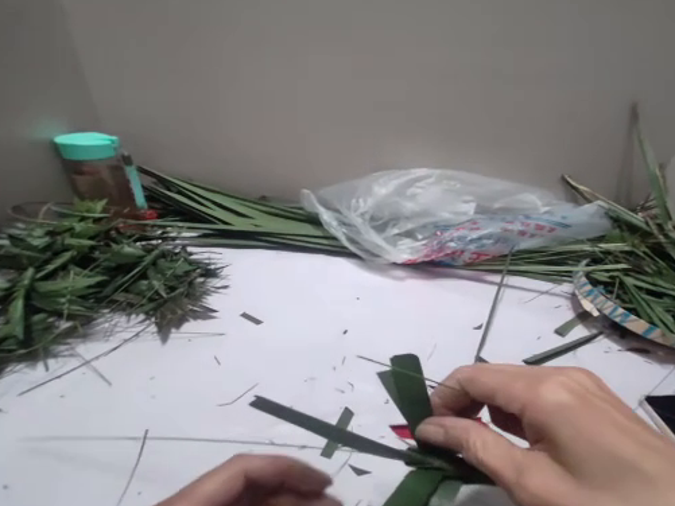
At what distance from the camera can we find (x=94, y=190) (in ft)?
1.831

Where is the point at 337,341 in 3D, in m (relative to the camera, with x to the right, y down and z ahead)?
(0.002, 0.113, 0.425)

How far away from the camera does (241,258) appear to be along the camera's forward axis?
0.564 metres

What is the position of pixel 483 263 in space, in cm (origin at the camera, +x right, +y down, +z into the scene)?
(18.6, 1.7, 52.5)

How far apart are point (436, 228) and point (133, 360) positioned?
1.221ft

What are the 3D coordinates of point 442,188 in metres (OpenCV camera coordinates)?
(0.125, -0.101, 0.485)

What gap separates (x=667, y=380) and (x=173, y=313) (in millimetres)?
474

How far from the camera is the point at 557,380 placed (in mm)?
166

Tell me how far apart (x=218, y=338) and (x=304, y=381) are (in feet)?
0.346

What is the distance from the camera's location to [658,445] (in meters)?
0.148

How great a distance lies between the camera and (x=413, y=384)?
0.206 meters

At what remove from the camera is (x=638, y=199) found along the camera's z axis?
0.580 meters

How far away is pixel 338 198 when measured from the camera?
20.98 inches

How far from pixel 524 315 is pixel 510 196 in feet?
0.735

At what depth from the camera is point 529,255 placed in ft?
1.759

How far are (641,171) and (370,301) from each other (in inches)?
18.17

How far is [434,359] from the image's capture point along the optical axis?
397 millimetres

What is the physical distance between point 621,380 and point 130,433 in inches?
16.11
